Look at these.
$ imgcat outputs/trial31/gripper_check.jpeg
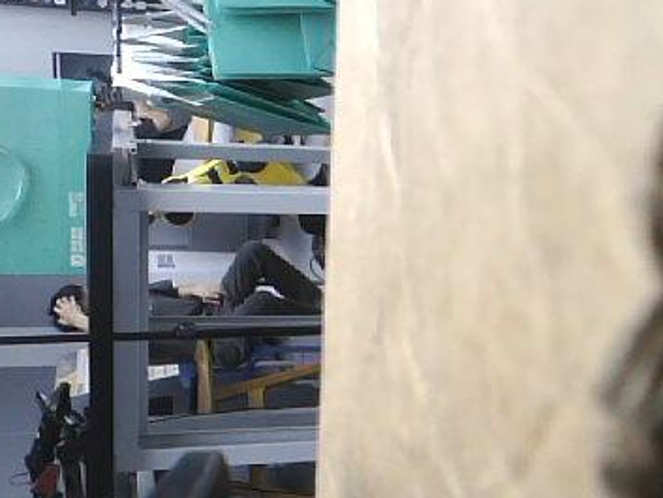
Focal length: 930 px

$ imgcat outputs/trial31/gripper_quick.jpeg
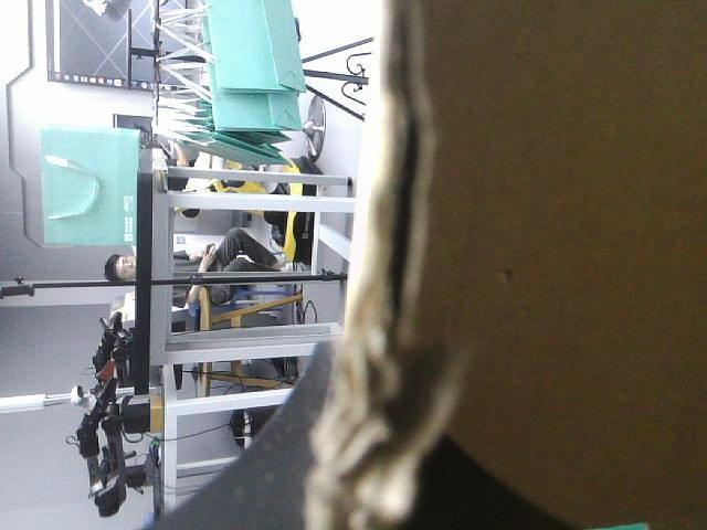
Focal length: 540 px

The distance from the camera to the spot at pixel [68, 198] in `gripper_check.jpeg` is 2.09 m.
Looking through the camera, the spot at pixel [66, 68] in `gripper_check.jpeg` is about 5.18 m away.
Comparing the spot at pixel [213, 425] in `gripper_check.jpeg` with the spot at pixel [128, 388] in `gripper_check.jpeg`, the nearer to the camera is the spot at pixel [128, 388] in `gripper_check.jpeg`.
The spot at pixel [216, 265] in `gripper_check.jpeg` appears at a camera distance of 3.88 m.
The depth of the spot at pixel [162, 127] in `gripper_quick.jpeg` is 2.00 m.
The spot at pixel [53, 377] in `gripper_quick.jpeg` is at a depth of 3.70 m.
